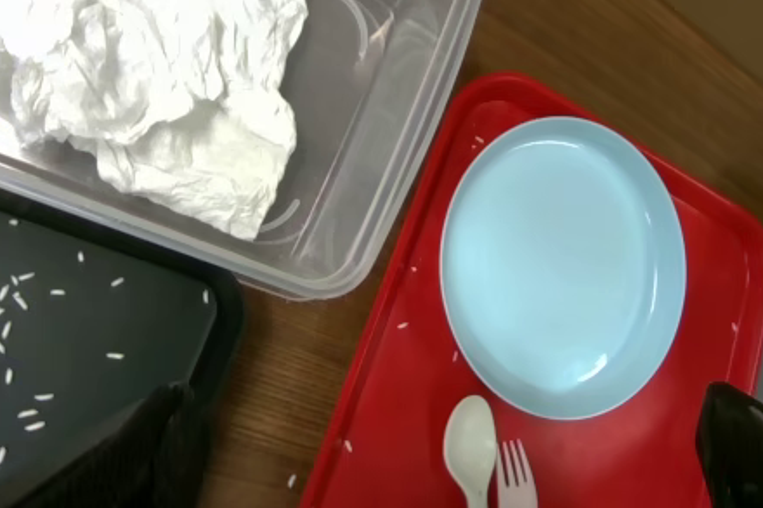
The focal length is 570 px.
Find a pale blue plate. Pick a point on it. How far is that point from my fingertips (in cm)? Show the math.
Where the fingertips would meet: pixel (448, 412), depth ≈ 9.5 cm
Pale blue plate: pixel (562, 240), depth ≈ 36.6 cm
Forward = object depth - fingertip depth = 36.6 - 9.5 = 27.1 cm
Right of the fingertips ≈ 7.1 cm
Down from the fingertips ≈ -1.6 cm
Distance = √(forward² + right² + down²) = √(27.1² + 7.1² + (-1.6)²) = 28.1 cm
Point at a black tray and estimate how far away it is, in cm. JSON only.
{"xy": [146, 318], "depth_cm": 26.3}
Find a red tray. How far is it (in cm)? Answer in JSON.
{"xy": [616, 463], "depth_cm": 36.9}
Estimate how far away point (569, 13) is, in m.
0.391
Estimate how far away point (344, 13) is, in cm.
31.4
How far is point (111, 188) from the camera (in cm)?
25.3
